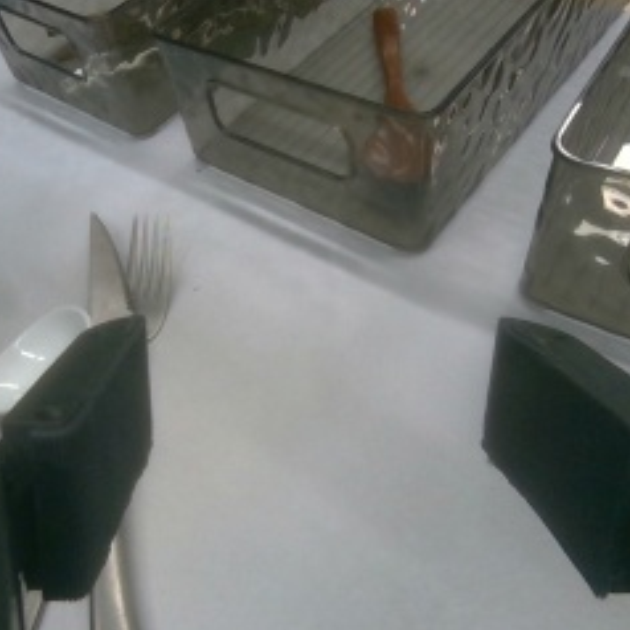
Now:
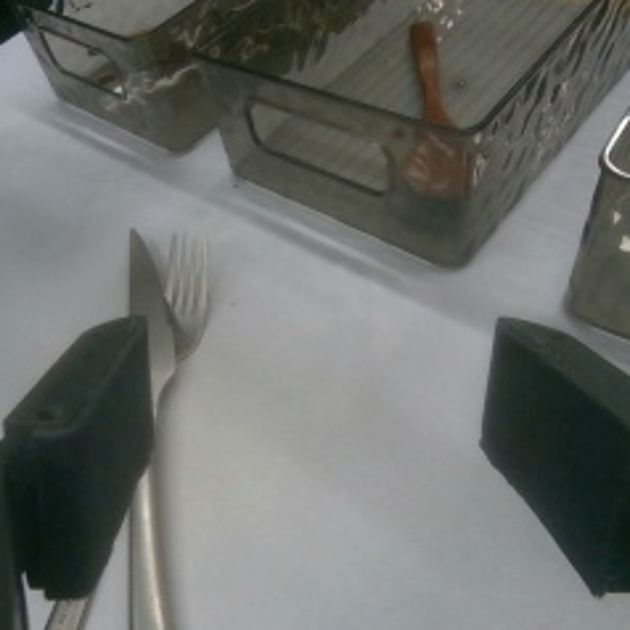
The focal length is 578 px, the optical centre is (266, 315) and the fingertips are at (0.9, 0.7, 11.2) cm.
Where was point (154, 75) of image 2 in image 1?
[115, 57]
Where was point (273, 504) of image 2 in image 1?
[241, 493]
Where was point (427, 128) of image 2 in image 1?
[387, 112]
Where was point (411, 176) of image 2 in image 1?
[372, 160]
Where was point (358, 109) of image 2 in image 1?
[320, 93]
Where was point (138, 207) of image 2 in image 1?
[99, 192]
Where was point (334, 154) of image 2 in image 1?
[298, 139]
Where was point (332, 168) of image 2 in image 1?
[295, 152]
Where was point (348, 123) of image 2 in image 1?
[310, 106]
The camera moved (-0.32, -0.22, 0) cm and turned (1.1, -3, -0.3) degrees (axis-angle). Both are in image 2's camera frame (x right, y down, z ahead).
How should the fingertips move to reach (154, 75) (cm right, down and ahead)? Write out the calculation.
Match in image 1: (115, 57)
Lens distortion: small
With the camera's turn undone = (115, 57) rotated by (-1.1, 3, 0.3) degrees = (149, 73)
Shift in x = 149 - 154 = -5 px, too small to triangulate
Depth by eye ≈ 32.0 cm
Right of the camera = (x - centre x) · depth / focal length = (154 - 266) · 32.0 / 578 = -6.2 cm
Down from the camera = (y - centre y) · depth / focal length = (75 - 315) · 32.0 / 578 = -13.3 cm
From the fingertips = (right, down, depth) - fingertips = (-6.2, -13.3, 32.0) - (0.9, 0.7, 11.2) = (-7.1, -14.0, 20.8) cm
Between the fingers? no
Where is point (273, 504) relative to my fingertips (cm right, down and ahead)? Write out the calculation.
Match in image 1: (241, 493)
Lens distortion: small
With the camera's turn undone = (241, 493) rotated by (-1.1, 3, 0.3) degrees = (270, 505)
Shift in x = 270 - 273 = -3 px, too small to triangulate
Depth by eye ≈ 21.7 cm
Right of the camera = (x - centre x) · depth / focal length = (273 - 266) · 21.7 / 578 = 0.3 cm
Down from the camera = (y - centre y) · depth / focal length = (504 - 315) · 21.7 / 578 = 7.1 cm
From the fingertips = (right, down, depth) - fingertips = (0.3, 7.1, 21.7) - (0.9, 0.7, 11.2) = (-0.6, 6.4, 10.5) cm
Between the fingers? no
